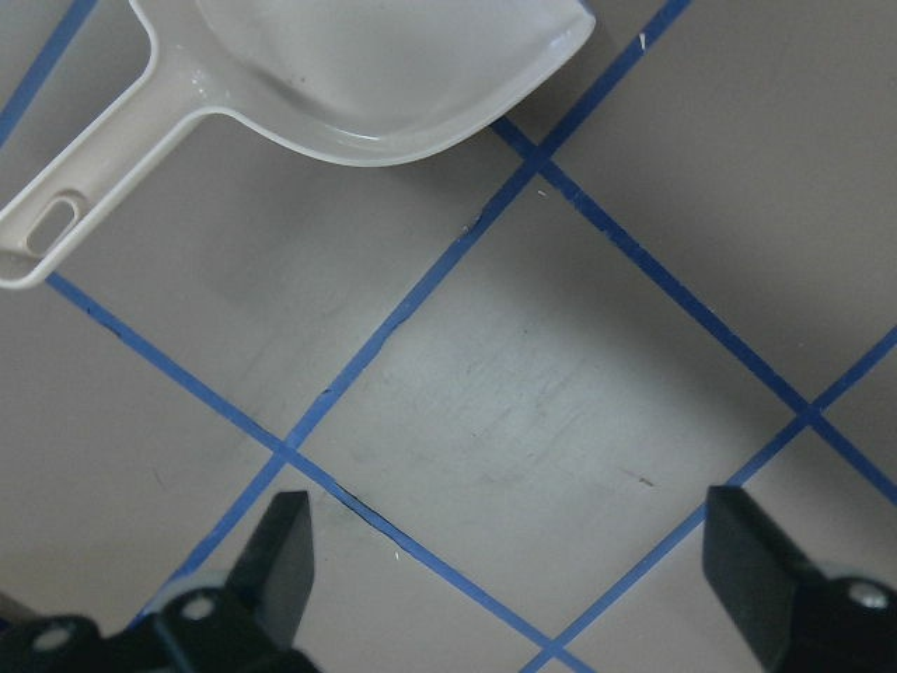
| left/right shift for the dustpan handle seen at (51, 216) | left 22.1 centimetres |
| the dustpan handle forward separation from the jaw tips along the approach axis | 18.0 centimetres |
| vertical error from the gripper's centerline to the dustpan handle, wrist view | up 6.1 centimetres |
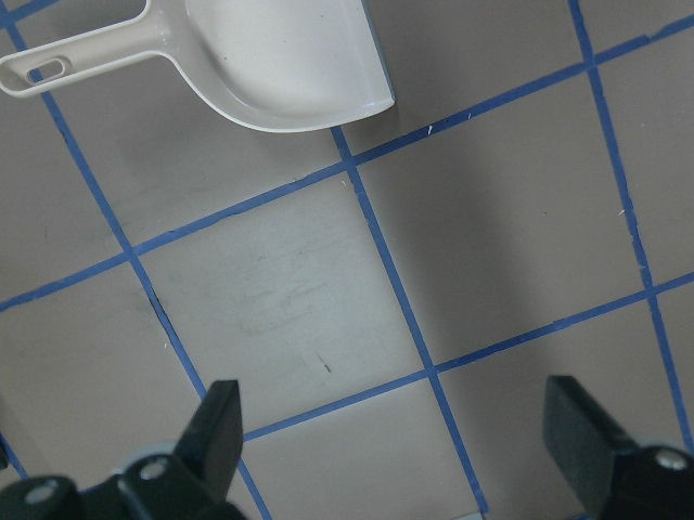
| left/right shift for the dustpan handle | left 23.5 centimetres |
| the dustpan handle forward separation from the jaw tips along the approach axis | 26.3 centimetres |
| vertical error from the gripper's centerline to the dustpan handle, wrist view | up 14.2 centimetres |
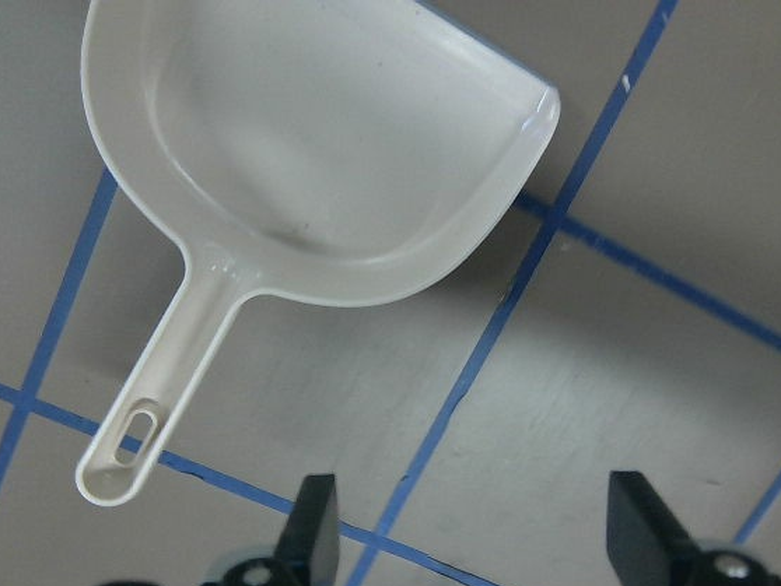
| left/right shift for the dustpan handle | left 13.3 centimetres |
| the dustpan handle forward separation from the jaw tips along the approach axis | 16.0 centimetres |
